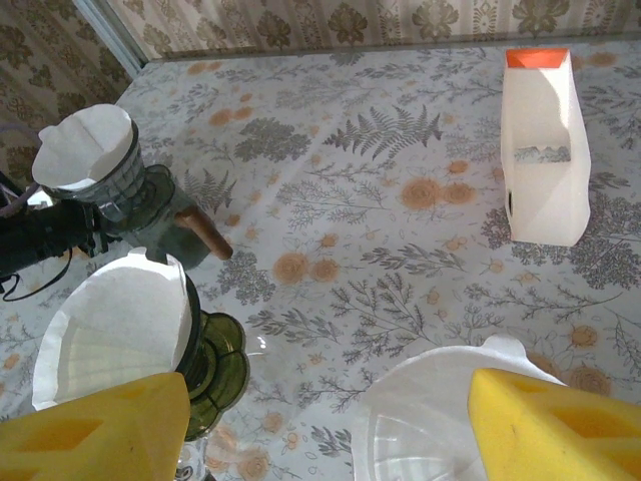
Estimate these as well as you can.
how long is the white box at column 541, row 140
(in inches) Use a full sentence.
From one end to the other, the white box at column 541, row 140 is roughly 6.9 in.

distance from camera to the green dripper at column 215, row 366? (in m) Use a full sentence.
Seen from the camera, the green dripper at column 215, row 366 lies at a depth of 0.282 m.

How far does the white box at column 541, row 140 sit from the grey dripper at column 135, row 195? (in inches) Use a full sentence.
The grey dripper at column 135, row 195 and the white box at column 541, row 140 sit about 17.3 in from each other.

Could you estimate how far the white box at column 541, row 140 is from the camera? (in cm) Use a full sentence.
Measured from the camera, the white box at column 541, row 140 is 43.0 cm away.

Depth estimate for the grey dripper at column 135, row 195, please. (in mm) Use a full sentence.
From the lens, the grey dripper at column 135, row 195 is about 399 mm away.

